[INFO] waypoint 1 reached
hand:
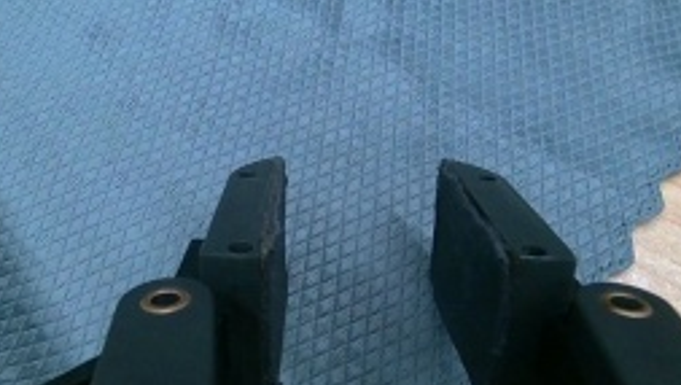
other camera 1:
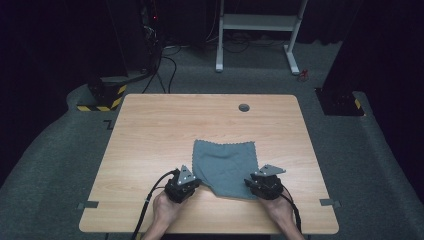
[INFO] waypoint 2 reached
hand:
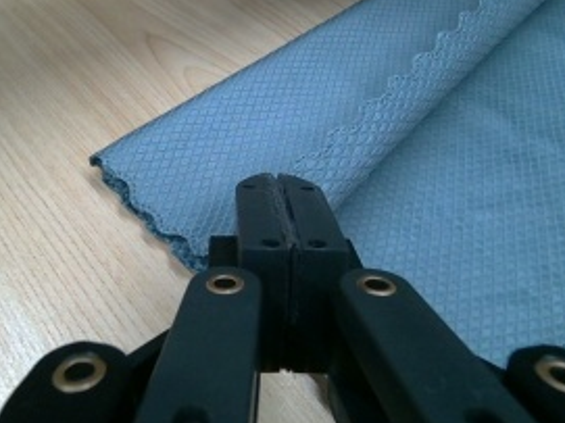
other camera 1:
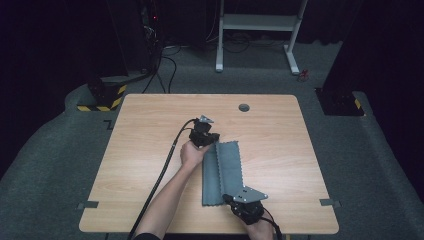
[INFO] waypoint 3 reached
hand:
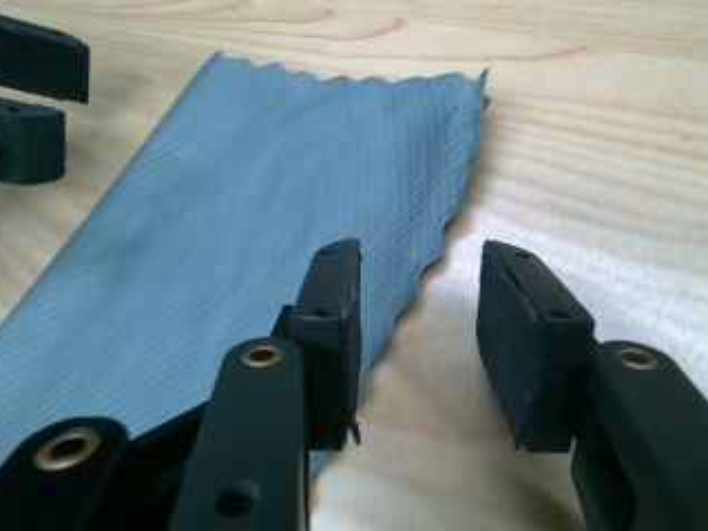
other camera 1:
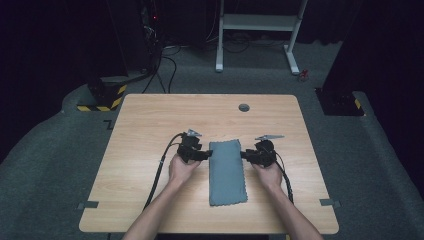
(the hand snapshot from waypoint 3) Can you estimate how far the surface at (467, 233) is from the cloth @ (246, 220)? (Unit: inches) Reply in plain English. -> ~2.8 inches
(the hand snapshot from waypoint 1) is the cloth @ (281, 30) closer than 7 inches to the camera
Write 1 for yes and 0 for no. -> 1
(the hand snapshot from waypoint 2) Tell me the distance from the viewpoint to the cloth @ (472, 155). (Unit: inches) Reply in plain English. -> I'd estimate 6.7 inches.
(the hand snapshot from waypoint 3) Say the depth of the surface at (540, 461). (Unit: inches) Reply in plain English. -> I'd estimate 3.8 inches.
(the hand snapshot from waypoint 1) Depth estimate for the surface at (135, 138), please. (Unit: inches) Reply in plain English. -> The depth is 4.9 inches.
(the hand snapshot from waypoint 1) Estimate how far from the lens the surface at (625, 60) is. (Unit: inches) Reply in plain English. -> Maybe 5.4 inches.
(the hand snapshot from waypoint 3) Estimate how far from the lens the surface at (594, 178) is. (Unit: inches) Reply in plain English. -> Around 4.7 inches.
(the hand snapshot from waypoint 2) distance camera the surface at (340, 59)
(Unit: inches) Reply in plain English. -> About 7.4 inches from the camera.
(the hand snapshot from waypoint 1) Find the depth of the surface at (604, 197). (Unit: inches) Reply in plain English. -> Looks like 4.7 inches.
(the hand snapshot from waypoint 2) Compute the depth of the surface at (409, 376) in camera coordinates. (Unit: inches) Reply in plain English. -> Estimated at 2.2 inches.
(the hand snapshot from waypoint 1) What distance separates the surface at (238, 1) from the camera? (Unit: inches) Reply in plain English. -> The camera is 5.7 inches from the surface at (238, 1).
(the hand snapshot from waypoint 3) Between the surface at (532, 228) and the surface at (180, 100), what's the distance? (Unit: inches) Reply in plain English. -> Best guess: 5.9 inches.
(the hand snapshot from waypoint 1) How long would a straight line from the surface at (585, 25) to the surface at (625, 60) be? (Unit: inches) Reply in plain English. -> Approximately 0.5 inches.
